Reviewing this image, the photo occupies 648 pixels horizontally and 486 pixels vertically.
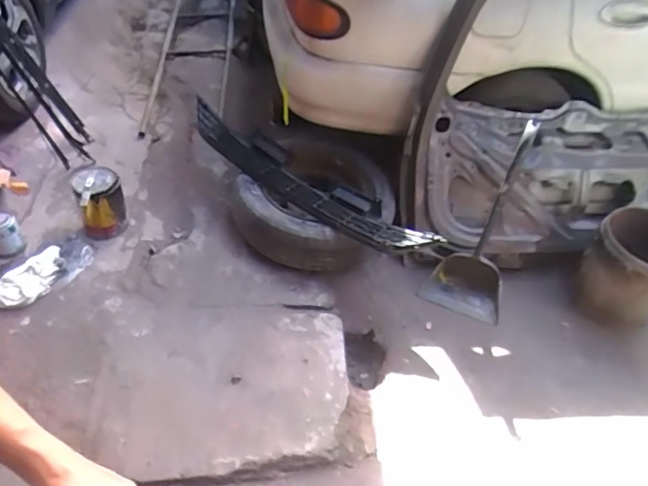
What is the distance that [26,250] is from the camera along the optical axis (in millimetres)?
1623

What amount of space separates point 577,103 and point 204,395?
156.7 cm

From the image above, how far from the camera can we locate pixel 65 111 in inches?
76.71

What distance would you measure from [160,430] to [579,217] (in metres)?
1.542

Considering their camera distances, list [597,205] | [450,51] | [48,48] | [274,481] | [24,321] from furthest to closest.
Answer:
1. [48,48]
2. [597,205]
3. [450,51]
4. [24,321]
5. [274,481]

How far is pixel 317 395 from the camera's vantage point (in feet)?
4.583

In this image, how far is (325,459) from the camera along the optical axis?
1.294 m

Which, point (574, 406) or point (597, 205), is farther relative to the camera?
point (597, 205)

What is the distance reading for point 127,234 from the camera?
5.645ft

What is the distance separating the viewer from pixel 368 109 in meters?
1.759

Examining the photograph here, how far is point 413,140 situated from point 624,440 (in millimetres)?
1090

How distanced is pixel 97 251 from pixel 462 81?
1.363 m

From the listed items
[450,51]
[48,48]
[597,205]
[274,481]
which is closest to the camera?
[274,481]

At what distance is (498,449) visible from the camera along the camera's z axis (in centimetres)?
144.4

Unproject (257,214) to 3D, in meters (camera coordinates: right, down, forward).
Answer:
(-0.224, -0.096, 1.651)

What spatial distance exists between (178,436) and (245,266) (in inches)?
23.23

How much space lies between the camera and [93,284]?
157.6 centimetres

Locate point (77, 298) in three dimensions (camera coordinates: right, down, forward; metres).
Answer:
(-0.787, 0.177, 1.526)

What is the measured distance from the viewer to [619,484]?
1383mm

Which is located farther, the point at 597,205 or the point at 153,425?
the point at 597,205

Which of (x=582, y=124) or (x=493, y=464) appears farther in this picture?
(x=582, y=124)

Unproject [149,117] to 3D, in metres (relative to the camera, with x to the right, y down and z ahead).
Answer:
(-0.812, -0.586, 2.249)

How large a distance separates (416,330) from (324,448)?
0.525 m
